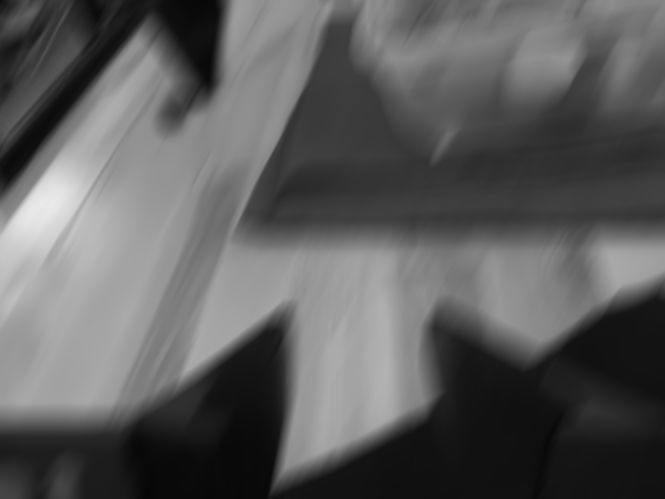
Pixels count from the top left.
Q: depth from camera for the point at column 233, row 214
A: 26.3 centimeters
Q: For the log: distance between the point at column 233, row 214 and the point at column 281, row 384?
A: 18.7 centimeters
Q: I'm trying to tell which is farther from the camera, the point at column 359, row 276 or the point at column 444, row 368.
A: The point at column 359, row 276
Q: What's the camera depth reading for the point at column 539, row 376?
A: 7.2 centimeters
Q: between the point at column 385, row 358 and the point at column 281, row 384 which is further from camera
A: The point at column 385, row 358
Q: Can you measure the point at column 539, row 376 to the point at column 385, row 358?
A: 11.1 centimeters
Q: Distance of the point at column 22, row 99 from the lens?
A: 278.4 centimeters
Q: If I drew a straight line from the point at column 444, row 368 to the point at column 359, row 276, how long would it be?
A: 11.7 centimeters
